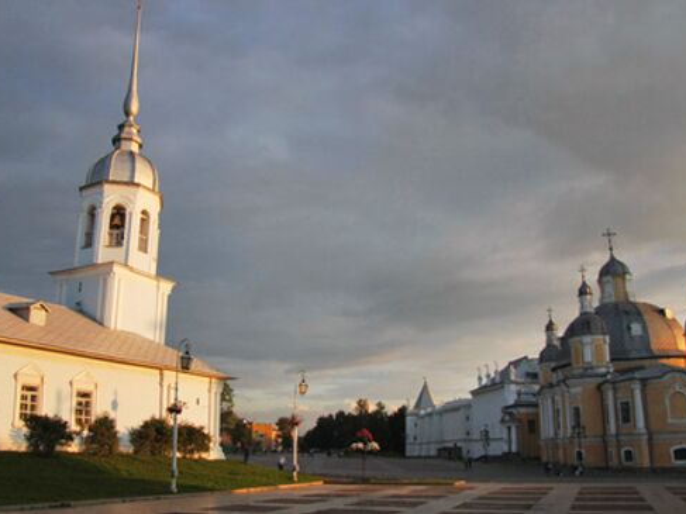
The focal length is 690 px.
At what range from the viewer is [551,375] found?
7391cm

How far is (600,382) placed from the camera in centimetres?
5833

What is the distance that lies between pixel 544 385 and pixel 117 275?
46.7 m

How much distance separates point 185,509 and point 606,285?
58772mm

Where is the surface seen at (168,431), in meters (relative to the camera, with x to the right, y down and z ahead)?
(-8.74, 8.73, 34.26)

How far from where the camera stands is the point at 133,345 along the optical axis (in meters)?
36.1

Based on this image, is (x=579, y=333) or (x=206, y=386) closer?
(x=206, y=386)

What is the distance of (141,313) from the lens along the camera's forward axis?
3943 cm

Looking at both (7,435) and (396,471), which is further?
(396,471)

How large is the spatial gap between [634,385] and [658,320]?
37.0 ft

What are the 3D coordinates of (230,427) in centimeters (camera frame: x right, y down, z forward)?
(-1252, 1889, 7637)

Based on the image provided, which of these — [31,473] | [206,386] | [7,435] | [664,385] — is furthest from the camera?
[664,385]

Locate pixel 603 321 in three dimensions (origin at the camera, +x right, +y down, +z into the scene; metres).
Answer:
(22.85, 5.70, 62.36)

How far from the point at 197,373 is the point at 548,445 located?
39.6 m

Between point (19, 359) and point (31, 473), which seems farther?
point (19, 359)

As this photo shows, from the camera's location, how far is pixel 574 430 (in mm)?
59228

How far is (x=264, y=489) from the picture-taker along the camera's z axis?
92.0 feet

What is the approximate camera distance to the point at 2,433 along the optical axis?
28.0 m

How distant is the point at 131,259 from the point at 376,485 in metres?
18.4

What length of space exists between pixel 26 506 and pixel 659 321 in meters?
58.8

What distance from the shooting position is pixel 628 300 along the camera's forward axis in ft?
222

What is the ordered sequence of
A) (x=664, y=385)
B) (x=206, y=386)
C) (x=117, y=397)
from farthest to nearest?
(x=664, y=385), (x=206, y=386), (x=117, y=397)

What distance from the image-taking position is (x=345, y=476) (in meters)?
41.9
